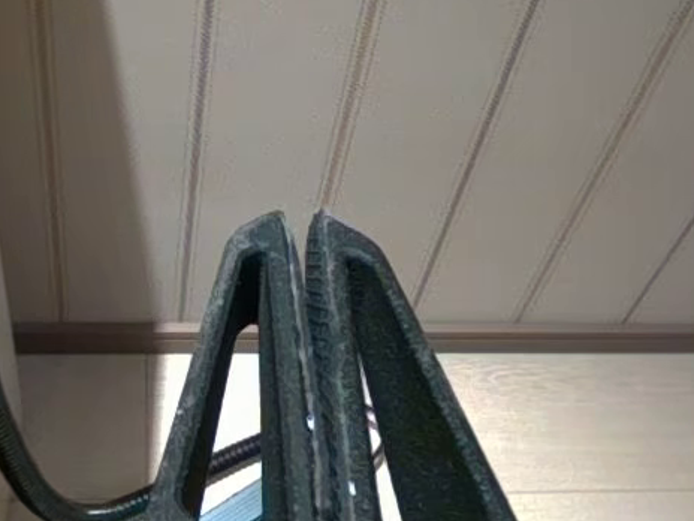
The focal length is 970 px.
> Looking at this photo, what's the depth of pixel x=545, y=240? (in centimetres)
Approx. 109cm
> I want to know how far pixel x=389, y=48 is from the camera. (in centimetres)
Approx. 82cm
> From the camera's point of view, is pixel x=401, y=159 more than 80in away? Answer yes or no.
No
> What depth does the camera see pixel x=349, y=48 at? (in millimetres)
Approx. 814mm
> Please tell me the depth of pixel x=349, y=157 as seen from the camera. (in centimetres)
Approx. 93cm
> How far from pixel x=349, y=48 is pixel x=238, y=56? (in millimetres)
Approx. 92mm
